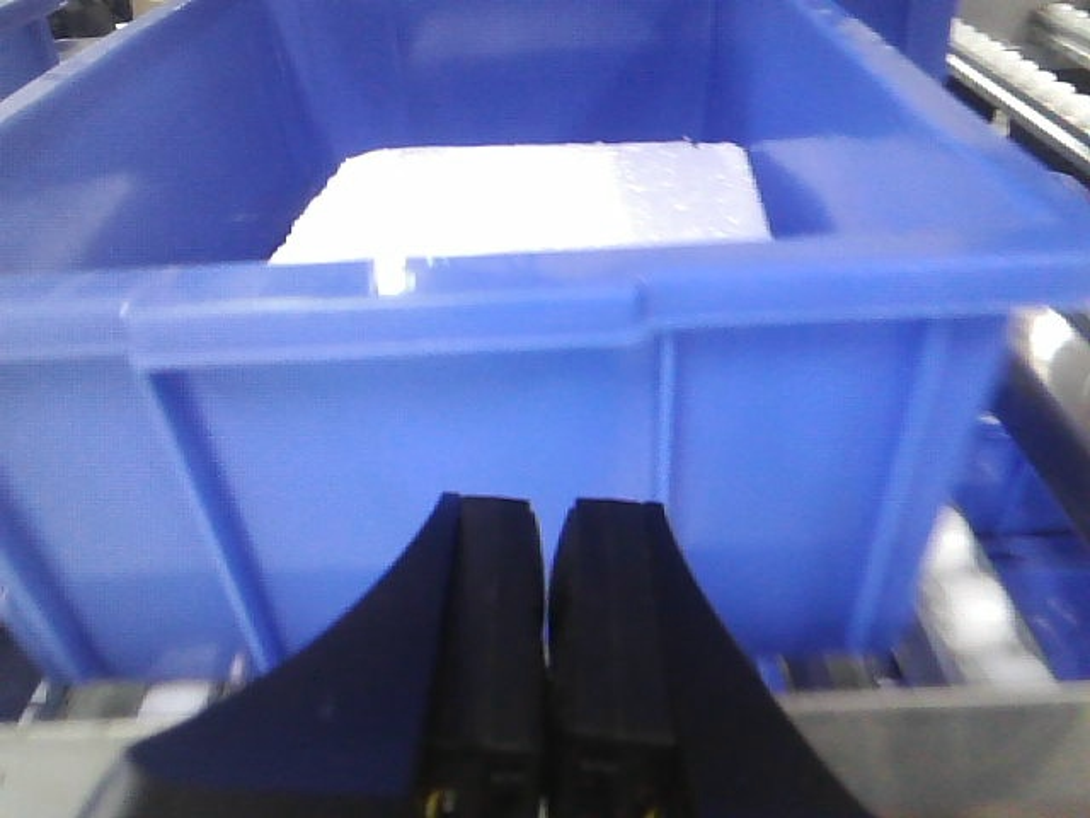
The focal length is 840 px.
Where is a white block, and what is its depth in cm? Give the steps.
Location: (528, 198)
Endpoints: (308, 207), (756, 188)
Size in pixels = √((756 - 308)² + (207 - 188)²) = 448 px
True size ≈ 24.2 cm
Depth = focal length × true size / size in pixels = 840 × 24.2 / 448 = 45.4 cm
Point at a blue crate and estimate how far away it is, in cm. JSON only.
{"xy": [510, 307], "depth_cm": 19.0}
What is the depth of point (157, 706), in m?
0.299
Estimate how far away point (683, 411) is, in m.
0.233
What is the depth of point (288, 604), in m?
0.280
